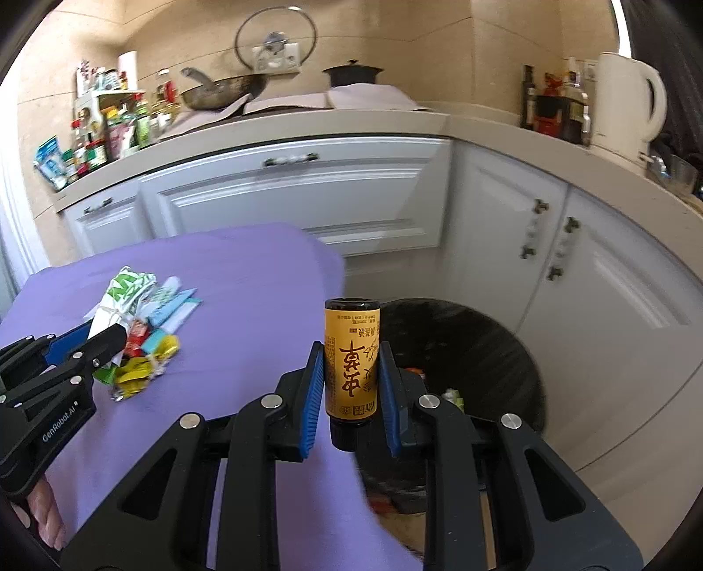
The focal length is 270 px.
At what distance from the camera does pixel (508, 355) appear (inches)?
~12.0 inches
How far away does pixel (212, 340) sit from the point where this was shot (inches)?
~8.6 inches
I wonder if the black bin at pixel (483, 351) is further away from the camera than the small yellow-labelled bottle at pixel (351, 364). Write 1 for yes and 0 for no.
1
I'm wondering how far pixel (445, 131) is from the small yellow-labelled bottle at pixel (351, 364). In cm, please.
~68.4 centimetres
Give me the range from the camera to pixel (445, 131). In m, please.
~0.585 metres
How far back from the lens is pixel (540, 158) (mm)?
~335 millimetres
